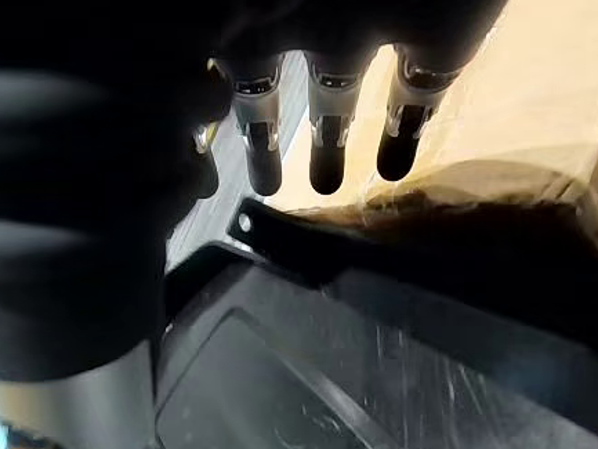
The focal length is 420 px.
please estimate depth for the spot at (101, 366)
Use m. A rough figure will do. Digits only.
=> 0.09
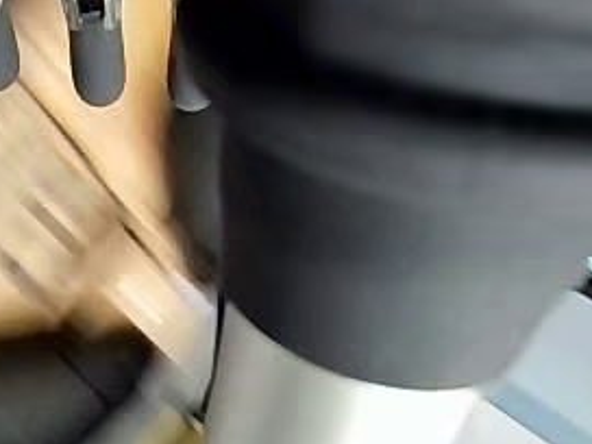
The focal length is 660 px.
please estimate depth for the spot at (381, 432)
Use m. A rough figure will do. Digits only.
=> 0.09
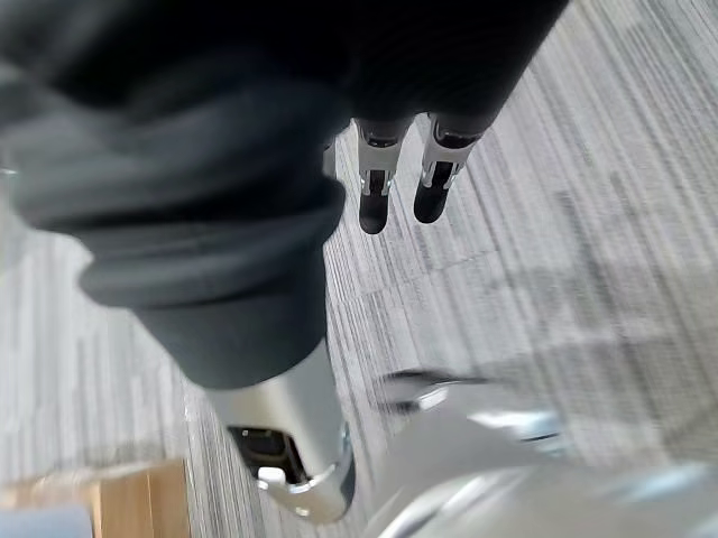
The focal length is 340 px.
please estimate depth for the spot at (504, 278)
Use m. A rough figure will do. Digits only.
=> 0.49
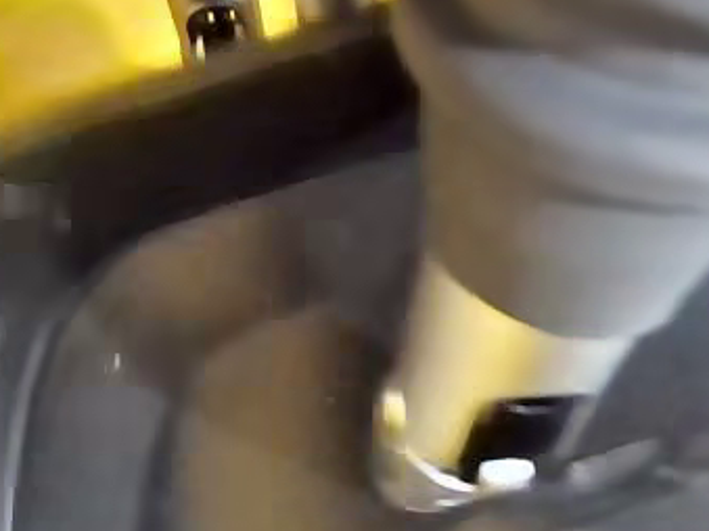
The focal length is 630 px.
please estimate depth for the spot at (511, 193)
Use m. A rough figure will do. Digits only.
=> 0.09
